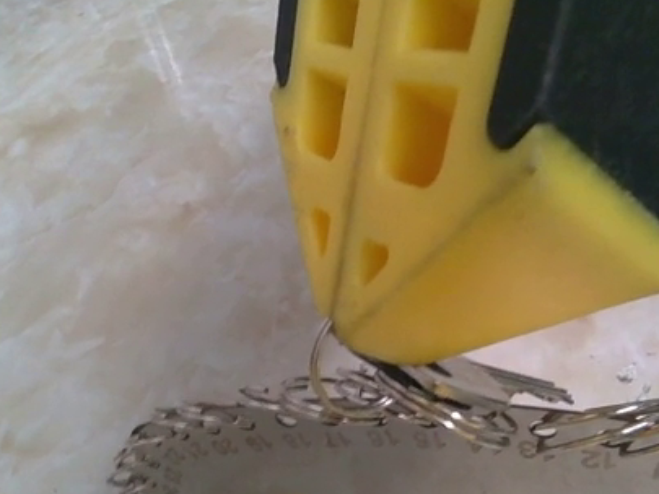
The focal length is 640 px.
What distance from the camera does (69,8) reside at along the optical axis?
508 millimetres

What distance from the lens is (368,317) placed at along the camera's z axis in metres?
0.07

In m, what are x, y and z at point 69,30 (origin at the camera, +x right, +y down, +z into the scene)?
(-0.186, -0.155, 0.483)

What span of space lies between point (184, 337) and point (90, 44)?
281 mm

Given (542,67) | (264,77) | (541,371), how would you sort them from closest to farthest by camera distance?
(542,67) → (541,371) → (264,77)

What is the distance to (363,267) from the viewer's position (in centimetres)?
7.5

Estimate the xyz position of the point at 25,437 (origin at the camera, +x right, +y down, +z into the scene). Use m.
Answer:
(-0.119, 0.075, 0.250)

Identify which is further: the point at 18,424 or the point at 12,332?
the point at 12,332

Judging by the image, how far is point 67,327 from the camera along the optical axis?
0.29 metres

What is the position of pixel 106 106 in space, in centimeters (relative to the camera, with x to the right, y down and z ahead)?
(-13.5, -8.5, 40.7)

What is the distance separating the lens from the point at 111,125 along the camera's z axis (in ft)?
1.28

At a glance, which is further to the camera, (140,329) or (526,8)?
(140,329)

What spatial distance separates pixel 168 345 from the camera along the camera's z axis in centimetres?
27.2

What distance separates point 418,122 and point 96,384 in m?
0.23

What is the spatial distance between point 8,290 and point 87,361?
0.07m

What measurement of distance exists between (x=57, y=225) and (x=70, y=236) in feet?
0.04

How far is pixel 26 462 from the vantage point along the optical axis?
0.24 meters

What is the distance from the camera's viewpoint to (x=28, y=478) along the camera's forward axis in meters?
0.24

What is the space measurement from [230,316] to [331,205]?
0.20 meters

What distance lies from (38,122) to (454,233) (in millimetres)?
399

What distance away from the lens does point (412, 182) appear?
0.07m

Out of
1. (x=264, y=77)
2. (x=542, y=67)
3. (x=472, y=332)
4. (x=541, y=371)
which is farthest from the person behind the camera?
(x=264, y=77)

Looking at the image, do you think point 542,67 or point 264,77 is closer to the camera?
point 542,67
